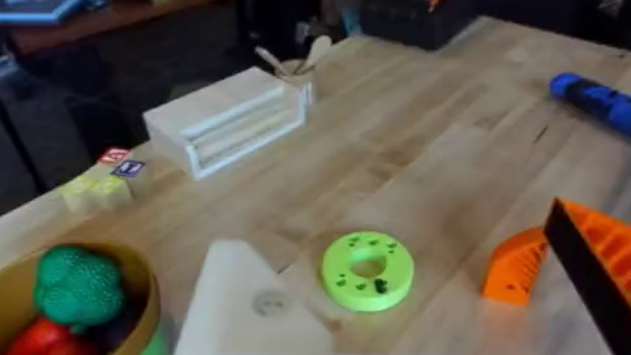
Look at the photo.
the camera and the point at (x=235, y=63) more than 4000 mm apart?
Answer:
no
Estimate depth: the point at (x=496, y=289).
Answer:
about 426 mm
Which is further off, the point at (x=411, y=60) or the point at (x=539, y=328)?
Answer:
the point at (x=411, y=60)
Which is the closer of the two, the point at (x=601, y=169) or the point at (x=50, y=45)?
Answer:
the point at (x=601, y=169)
